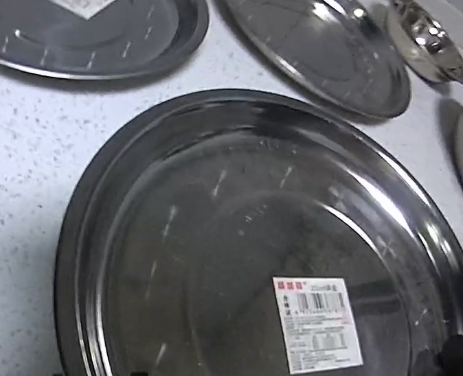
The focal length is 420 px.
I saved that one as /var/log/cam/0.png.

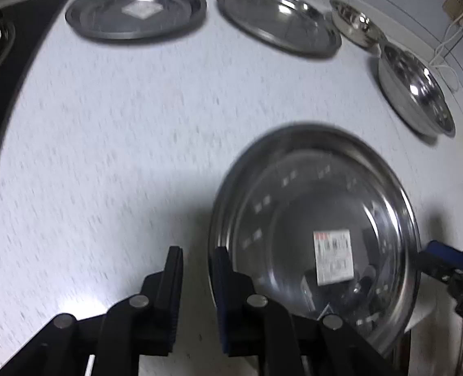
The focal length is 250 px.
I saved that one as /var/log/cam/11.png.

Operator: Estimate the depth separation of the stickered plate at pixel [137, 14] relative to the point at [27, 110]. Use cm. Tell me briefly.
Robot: Around 7.7 cm deeper.
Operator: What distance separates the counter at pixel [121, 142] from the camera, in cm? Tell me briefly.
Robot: 17.1 cm, roughly.
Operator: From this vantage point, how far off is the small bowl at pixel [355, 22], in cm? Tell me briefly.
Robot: 35.9 cm or so.
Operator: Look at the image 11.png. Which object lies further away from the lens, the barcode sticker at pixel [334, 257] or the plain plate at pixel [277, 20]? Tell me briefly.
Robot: That's the plain plate.
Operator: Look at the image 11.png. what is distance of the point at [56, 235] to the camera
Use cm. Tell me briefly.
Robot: 13.4 cm.
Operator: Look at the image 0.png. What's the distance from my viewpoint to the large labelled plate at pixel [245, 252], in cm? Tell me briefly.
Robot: 16.6 cm, roughly.
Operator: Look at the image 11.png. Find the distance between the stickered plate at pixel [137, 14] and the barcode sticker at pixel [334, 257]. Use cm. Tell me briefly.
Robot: 33.0 cm or so.
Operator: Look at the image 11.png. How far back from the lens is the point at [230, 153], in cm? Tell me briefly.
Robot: It's roughly 19.2 cm from the lens.
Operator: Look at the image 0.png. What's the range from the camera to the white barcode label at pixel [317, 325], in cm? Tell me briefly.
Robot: Roughly 16.6 cm.
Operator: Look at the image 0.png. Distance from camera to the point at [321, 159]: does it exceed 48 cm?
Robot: No.
